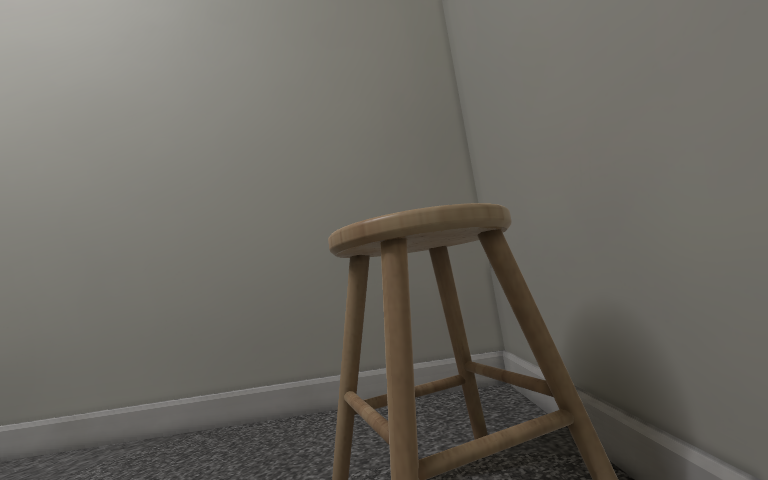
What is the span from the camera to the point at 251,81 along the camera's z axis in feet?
4.097

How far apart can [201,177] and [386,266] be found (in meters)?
1.011

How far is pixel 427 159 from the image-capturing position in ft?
4.002

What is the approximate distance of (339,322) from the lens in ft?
3.755

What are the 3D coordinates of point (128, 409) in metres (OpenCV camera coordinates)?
(-0.793, 0.526, 1.092)

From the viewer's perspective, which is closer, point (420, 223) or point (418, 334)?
point (420, 223)

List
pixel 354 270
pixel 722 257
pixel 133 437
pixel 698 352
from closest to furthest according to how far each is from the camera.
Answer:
pixel 722 257
pixel 698 352
pixel 354 270
pixel 133 437

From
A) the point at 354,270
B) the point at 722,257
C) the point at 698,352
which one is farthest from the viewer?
the point at 354,270

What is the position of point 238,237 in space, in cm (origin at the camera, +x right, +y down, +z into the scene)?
(-48.7, -0.8, 117.6)

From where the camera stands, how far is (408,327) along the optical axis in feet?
1.390

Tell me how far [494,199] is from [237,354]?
3.082 feet

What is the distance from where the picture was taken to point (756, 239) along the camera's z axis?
347 mm

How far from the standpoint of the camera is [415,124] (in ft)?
4.055

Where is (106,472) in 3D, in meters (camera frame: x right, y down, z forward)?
(-0.691, 0.579, 0.876)

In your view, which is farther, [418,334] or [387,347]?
[418,334]

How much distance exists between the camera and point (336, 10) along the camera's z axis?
1.289 meters

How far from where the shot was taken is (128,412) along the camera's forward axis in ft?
3.568

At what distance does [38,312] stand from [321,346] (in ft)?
3.024

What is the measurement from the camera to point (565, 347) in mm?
749

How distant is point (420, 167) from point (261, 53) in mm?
706

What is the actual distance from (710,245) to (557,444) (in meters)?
0.506

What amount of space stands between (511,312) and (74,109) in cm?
161.4

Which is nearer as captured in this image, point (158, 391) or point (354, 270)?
point (354, 270)
